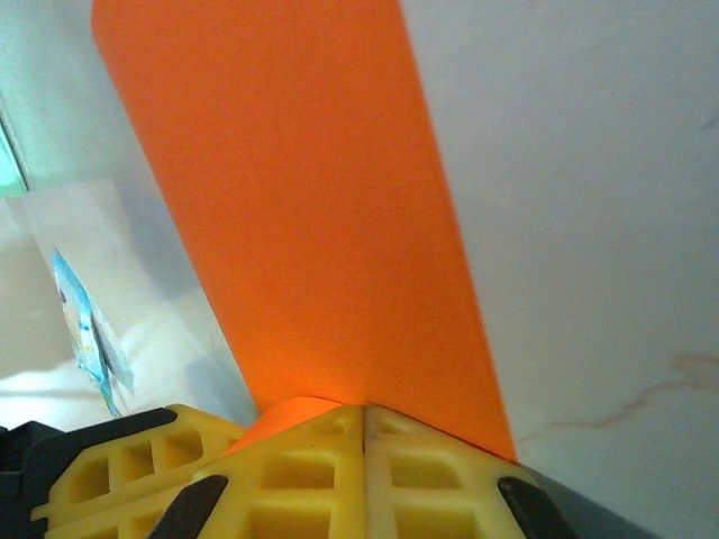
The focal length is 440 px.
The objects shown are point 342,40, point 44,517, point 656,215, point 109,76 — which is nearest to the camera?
point 656,215

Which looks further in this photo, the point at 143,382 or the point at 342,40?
the point at 143,382

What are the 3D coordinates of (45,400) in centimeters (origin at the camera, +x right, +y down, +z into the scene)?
(-45.1, 18.9, 63.2)

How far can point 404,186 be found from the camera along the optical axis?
6.5cm

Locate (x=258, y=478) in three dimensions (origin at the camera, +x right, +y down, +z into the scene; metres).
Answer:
(-0.015, 0.031, 0.065)

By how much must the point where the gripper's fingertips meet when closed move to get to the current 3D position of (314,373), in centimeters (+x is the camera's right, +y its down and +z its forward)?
(-1.2, -0.8, 1.5)

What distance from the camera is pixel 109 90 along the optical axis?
14.6 cm

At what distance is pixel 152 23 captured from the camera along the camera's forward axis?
0.101 m

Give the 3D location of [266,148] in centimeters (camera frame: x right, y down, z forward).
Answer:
(-1.8, -2.4, 8.8)

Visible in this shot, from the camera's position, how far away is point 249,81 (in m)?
0.083

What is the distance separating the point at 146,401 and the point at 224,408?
8.11 inches

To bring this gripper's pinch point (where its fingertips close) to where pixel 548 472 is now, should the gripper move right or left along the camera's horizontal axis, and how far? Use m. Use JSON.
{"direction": "right", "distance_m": 0.027}

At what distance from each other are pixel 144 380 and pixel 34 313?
16.20 inches

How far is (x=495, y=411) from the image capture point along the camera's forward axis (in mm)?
68

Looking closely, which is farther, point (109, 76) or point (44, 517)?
point (109, 76)

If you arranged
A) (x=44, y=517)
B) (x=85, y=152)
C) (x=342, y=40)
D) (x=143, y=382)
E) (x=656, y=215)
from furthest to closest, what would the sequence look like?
(x=143, y=382), (x=85, y=152), (x=44, y=517), (x=342, y=40), (x=656, y=215)

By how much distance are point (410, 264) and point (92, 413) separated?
0.768 meters

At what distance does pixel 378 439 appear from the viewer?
2.95 inches

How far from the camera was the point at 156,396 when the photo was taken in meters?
0.304

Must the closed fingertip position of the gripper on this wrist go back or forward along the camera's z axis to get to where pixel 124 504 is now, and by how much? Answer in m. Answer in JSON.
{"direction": "forward", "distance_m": 0.019}

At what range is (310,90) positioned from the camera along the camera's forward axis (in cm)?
7.2

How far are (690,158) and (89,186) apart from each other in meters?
0.248

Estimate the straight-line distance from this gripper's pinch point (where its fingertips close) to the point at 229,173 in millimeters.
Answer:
65

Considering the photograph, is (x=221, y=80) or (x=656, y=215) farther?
(x=221, y=80)

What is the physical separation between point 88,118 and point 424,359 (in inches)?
6.89

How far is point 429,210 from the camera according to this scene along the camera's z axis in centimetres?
6.3

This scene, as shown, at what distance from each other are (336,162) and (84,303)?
1.341ft
